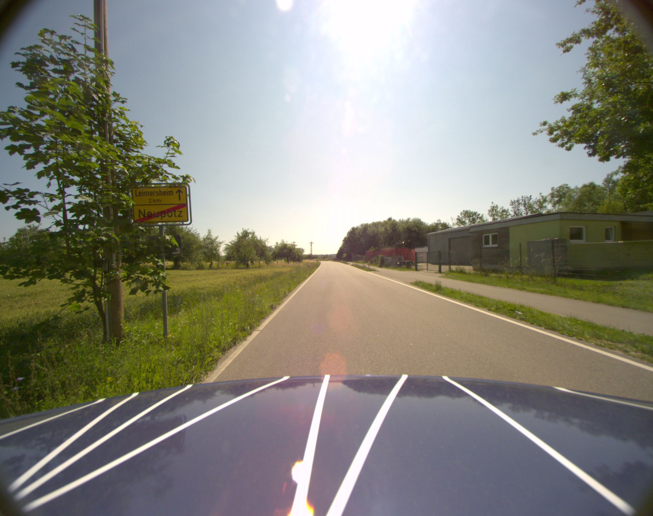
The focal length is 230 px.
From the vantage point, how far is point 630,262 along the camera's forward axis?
15.7 m

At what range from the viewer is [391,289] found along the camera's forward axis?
37.2ft

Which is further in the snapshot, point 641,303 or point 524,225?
point 524,225

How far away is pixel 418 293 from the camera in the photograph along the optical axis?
9961 millimetres

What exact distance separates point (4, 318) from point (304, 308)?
25.3ft

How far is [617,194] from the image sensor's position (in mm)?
8402

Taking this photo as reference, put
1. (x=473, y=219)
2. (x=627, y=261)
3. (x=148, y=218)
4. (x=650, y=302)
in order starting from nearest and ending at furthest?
(x=148, y=218)
(x=650, y=302)
(x=627, y=261)
(x=473, y=219)

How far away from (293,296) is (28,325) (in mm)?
7310

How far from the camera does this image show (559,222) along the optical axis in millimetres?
14320

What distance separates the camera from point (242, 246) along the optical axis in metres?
39.6

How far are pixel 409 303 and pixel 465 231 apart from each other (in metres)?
24.6

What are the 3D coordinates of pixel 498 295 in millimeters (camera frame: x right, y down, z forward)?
(6735, 1361, 9050)

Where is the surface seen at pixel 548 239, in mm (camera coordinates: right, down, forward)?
(13607, -1260, 14110)

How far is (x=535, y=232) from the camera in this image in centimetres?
1566

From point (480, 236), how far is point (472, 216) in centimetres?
6037

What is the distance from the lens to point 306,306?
26.5ft

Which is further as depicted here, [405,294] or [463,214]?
[463,214]

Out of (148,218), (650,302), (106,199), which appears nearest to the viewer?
(106,199)

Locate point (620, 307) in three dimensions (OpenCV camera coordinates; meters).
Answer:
(8.41, 1.33, 6.59)

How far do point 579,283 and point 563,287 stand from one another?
2564mm

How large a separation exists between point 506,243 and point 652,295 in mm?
10453

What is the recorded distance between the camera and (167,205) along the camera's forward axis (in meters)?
3.68

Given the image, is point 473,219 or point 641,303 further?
point 473,219
